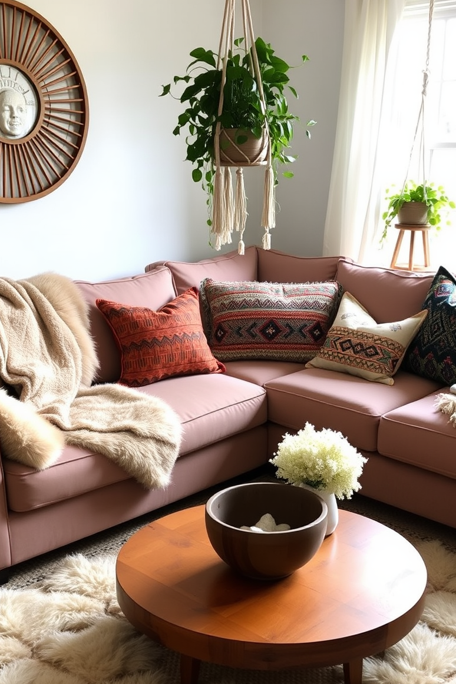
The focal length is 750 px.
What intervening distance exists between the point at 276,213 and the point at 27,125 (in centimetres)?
184

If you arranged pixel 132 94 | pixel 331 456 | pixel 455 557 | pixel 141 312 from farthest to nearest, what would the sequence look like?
pixel 132 94 > pixel 141 312 > pixel 455 557 > pixel 331 456

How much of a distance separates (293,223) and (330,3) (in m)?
1.23

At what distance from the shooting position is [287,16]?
4.43 metres

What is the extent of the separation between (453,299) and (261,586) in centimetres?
176

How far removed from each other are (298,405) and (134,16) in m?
2.17

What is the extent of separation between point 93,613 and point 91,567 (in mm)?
250

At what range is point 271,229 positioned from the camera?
4.85 metres

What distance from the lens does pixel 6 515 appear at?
93.6 inches

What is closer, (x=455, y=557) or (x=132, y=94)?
(x=455, y=557)

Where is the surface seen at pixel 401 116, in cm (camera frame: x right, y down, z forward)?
(92, -119, 398)

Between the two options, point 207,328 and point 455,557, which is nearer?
point 455,557

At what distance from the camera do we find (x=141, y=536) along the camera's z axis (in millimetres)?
2178

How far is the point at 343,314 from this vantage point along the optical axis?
3445mm

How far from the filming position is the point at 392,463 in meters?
2.83

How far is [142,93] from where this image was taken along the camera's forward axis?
3.91 metres

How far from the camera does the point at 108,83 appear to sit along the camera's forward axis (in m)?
3.73

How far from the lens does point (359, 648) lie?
171 centimetres

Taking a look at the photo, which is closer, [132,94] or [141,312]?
[141,312]

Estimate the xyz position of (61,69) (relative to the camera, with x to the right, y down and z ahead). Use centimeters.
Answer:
(-76, -125, 348)

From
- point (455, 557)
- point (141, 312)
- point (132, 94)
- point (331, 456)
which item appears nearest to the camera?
point (331, 456)

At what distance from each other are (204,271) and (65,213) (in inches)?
28.6

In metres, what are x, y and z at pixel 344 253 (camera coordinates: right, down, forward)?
(0.64, -0.49, 4.13)
